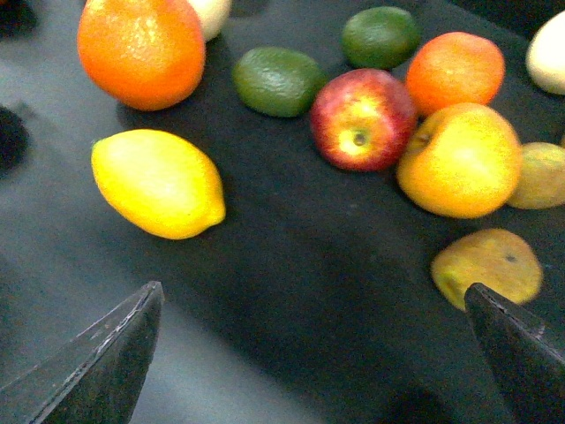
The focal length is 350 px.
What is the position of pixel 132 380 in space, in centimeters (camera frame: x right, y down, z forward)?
(-3.6, 3.9, 8.4)

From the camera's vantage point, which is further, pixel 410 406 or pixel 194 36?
pixel 194 36

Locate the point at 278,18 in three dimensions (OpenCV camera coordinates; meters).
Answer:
(-0.004, -0.214, 0.378)

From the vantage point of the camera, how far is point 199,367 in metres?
0.205

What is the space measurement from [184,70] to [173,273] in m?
0.152

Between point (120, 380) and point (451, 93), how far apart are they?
30.1 centimetres

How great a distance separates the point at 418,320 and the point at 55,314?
0.757 ft

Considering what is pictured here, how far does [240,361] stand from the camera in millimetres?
209

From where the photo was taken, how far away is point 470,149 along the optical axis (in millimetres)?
228

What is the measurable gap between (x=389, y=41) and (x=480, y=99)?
0.101 metres

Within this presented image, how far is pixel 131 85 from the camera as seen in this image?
0.256m

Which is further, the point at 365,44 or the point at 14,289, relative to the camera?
the point at 365,44

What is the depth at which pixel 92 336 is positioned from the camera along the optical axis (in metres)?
0.074

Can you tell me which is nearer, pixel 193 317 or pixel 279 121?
pixel 193 317

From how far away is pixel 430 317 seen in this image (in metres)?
0.237

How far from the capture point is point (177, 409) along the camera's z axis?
0.193 m

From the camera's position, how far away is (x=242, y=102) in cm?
31.1

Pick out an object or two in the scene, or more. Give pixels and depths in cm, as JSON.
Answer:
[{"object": "glossy yellow oval lemon", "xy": [160, 183], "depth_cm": 20.4}]
